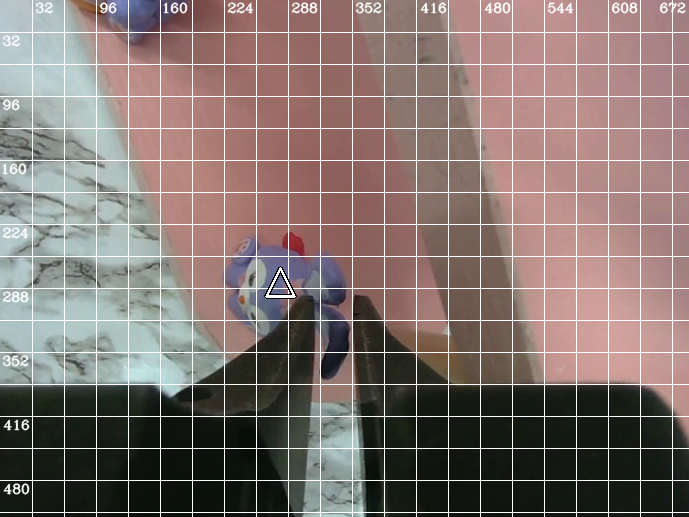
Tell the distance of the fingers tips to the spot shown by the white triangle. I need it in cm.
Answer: 2.2 cm
